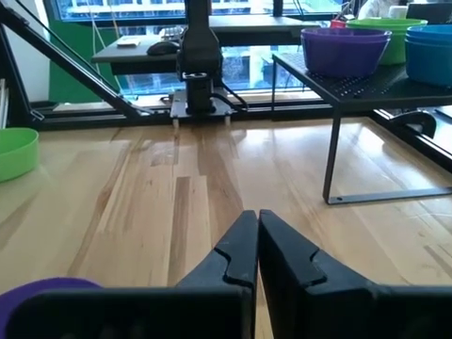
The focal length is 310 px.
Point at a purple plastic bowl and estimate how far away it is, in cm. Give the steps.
Location: (336, 59)
Edges: (304, 56), (381, 57)
Size in pixels = √((381 - 304)² + (57 - 56)²) = 77 px
Real size ≈ 10.0 cm
Distance from the camera = focal length × real size / size in pixels = 310 × 10.0 / 77 = 40.3 cm
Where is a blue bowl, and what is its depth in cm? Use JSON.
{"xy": [447, 66], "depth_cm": 34.3}
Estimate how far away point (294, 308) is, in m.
0.065
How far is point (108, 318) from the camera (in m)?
0.035
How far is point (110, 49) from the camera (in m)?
1.136
